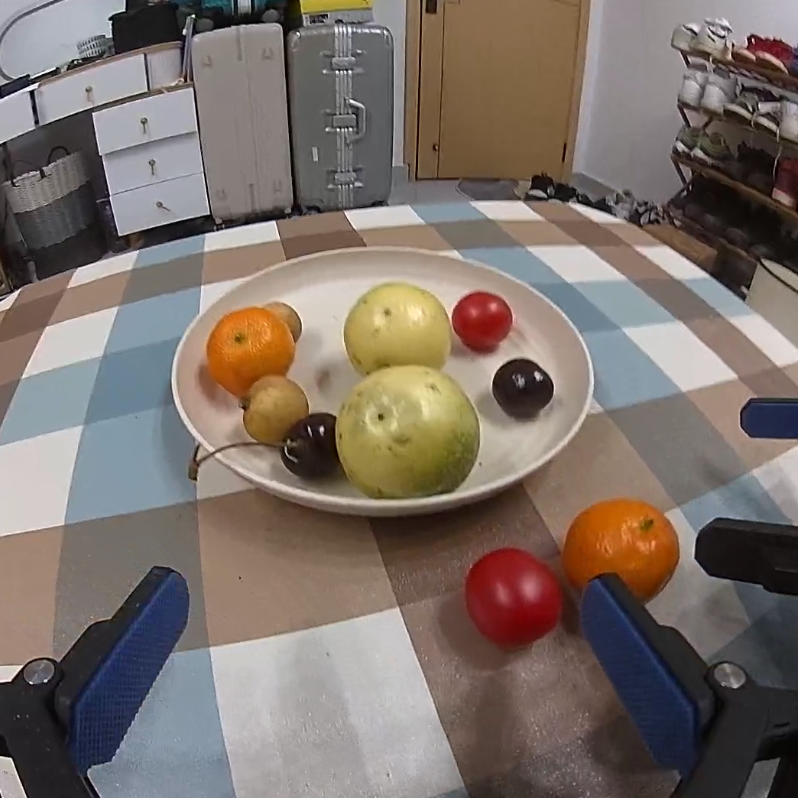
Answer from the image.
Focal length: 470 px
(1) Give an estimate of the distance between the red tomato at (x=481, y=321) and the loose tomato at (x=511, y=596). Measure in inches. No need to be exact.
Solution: 7 in
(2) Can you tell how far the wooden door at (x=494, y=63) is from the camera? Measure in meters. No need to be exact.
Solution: 1.99 m
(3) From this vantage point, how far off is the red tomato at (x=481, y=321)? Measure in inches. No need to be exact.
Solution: 10 in
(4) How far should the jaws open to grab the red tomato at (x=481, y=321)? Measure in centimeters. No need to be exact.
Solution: 4 cm
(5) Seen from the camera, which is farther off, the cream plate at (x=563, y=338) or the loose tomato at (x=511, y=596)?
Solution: the cream plate
